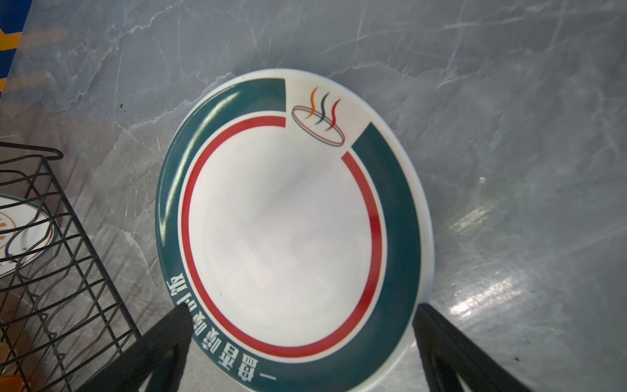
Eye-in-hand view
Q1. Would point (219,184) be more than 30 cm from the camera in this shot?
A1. no

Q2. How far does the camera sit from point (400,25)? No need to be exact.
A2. 13 cm

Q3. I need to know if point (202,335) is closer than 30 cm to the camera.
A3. yes

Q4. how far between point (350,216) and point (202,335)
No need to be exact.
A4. 13 cm

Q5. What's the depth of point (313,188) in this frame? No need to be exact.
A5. 14 cm

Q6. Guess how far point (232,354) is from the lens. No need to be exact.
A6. 15 cm

